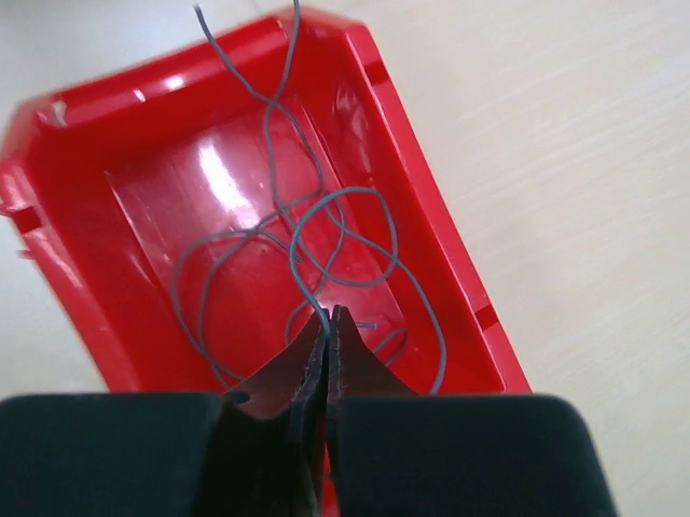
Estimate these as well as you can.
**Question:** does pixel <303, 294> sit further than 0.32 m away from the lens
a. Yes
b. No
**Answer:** b

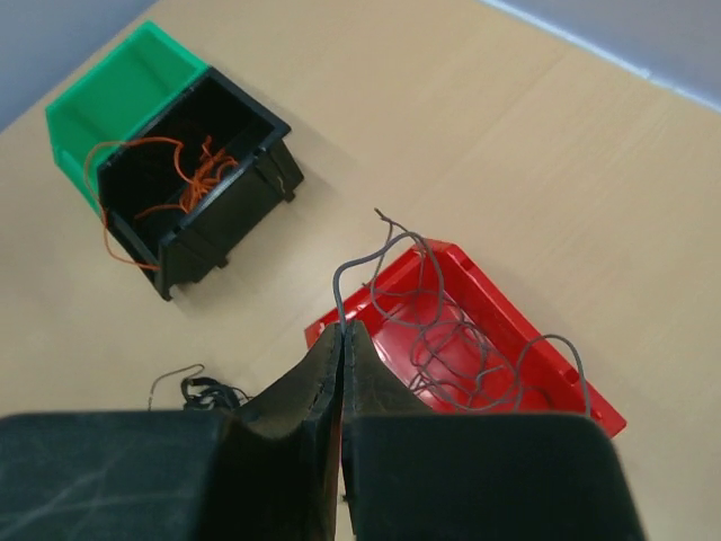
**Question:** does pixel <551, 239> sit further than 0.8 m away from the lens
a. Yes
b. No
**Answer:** b

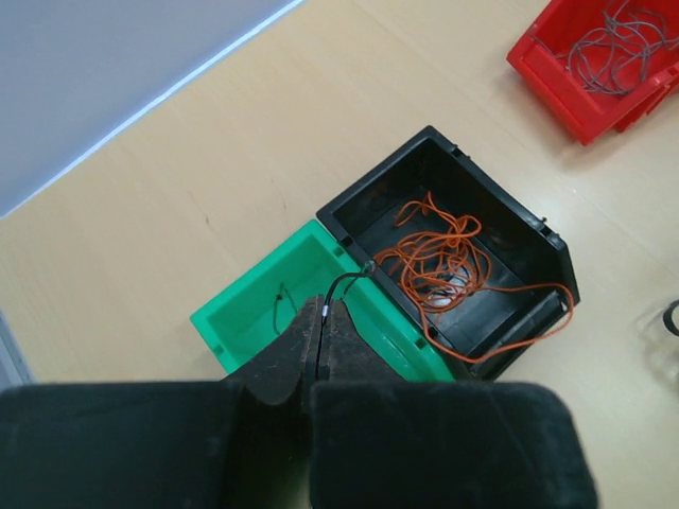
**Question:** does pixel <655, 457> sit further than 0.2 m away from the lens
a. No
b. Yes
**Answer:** b

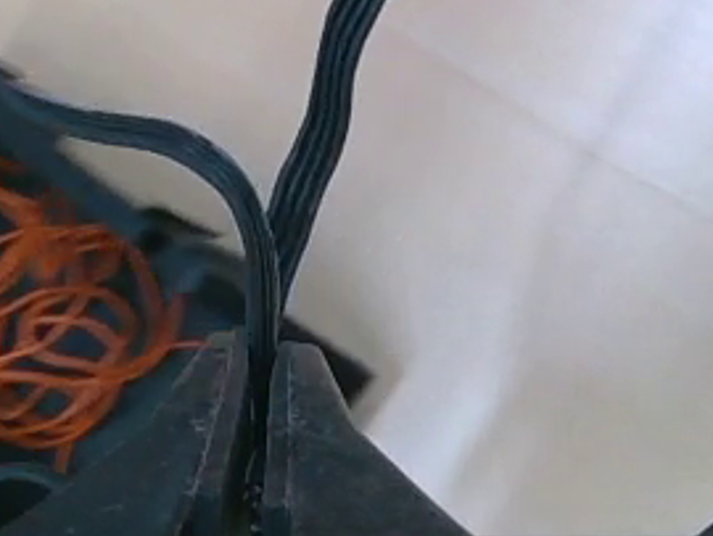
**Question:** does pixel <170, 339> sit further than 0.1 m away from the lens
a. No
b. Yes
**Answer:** b

